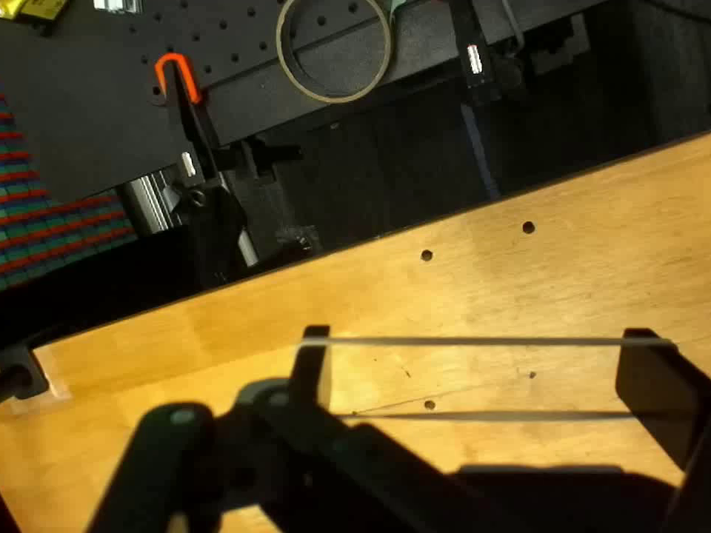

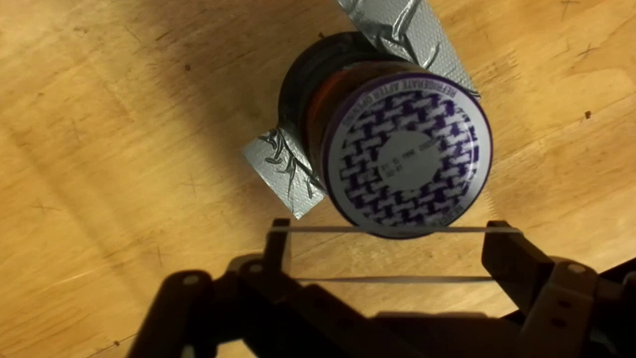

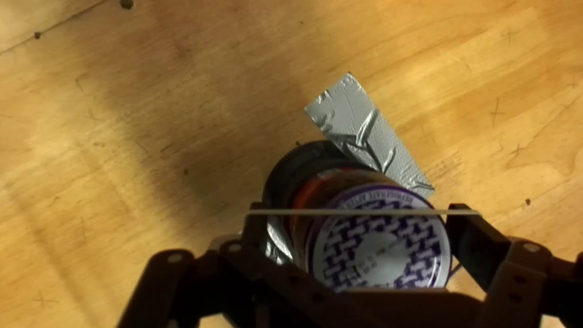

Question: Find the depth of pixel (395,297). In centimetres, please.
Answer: Approx. 9.3 cm

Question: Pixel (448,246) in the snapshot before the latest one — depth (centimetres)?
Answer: Approx. 31.2 cm

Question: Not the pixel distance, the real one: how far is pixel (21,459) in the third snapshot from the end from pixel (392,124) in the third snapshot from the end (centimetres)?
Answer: Approx. 86.6 cm

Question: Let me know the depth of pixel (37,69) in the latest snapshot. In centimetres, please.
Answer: Approx. 25.3 cm

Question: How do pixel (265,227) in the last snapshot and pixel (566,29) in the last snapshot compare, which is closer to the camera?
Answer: Pixel (265,227) in the last snapshot

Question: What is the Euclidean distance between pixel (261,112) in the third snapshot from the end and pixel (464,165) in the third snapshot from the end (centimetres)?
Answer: Approx. 76.4 cm

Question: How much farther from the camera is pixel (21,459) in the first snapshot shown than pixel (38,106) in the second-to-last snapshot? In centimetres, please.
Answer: 33.9 cm

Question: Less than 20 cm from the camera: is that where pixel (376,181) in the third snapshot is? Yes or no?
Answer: Yes

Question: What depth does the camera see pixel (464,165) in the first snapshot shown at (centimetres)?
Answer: Approx. 113.1 cm

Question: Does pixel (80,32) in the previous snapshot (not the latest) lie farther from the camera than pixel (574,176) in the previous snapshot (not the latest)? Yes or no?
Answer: No

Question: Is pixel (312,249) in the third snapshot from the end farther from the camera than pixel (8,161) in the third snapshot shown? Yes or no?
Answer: Yes

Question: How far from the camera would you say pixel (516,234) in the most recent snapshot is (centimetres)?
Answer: Approx. 30.1 cm

